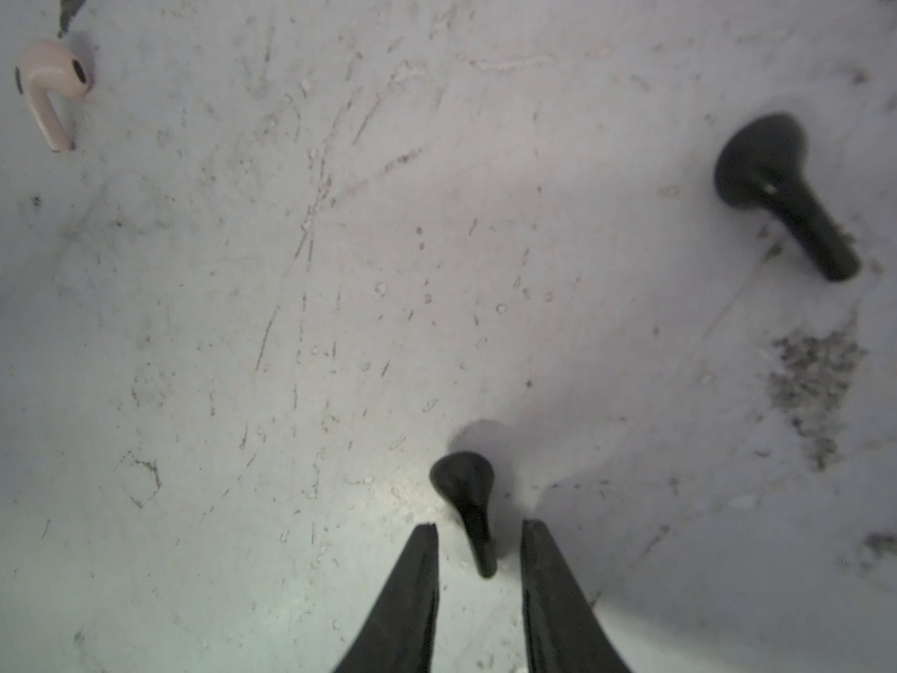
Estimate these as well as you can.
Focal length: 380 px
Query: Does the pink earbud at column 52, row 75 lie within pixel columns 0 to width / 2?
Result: yes
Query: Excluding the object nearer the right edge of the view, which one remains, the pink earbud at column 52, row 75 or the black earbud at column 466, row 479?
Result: the pink earbud
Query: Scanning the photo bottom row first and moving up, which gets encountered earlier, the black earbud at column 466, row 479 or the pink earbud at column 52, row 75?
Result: the black earbud
